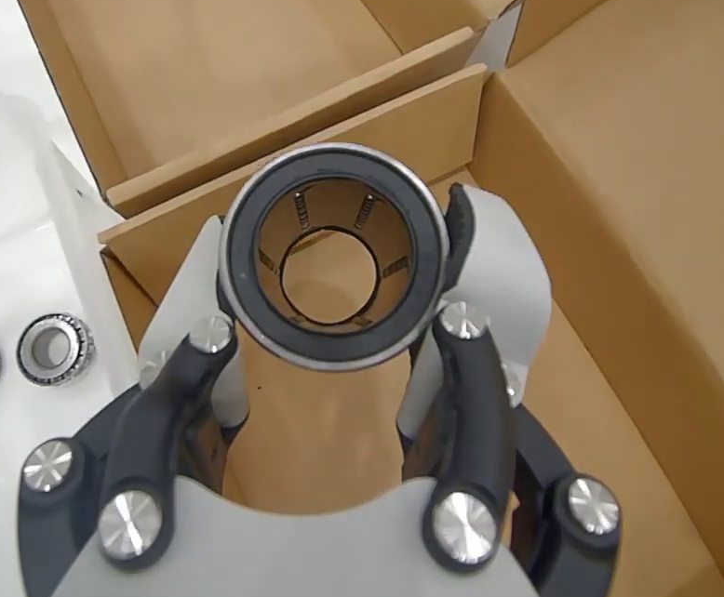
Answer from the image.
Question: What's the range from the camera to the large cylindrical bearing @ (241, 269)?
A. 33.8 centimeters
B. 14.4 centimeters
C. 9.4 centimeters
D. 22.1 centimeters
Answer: C.

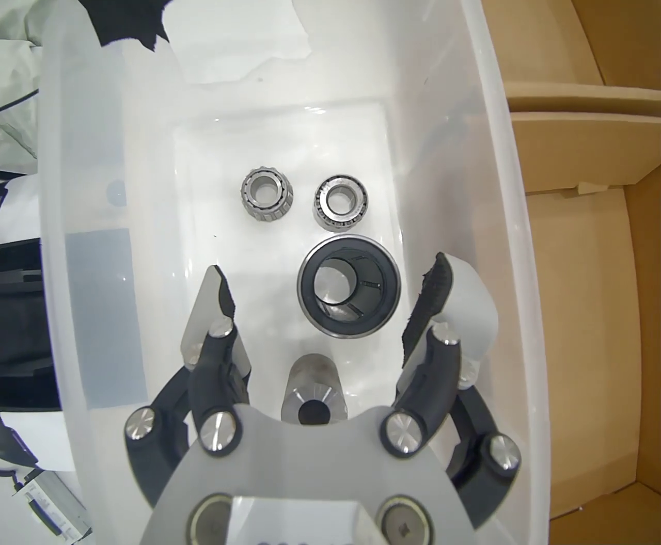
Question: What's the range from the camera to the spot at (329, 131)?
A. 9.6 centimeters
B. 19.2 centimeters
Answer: B.

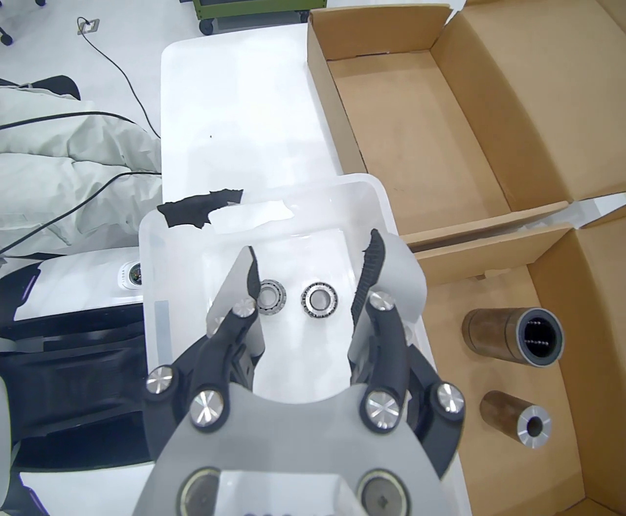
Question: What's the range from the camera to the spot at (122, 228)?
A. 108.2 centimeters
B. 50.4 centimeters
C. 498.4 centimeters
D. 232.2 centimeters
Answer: B.

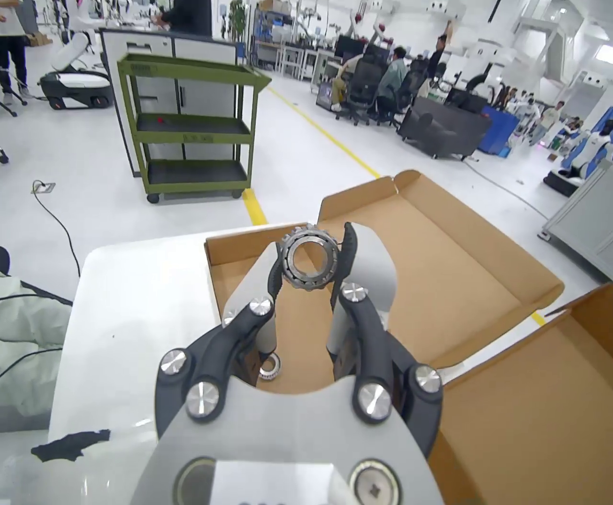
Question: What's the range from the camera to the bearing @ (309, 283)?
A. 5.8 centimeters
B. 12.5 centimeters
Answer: B.

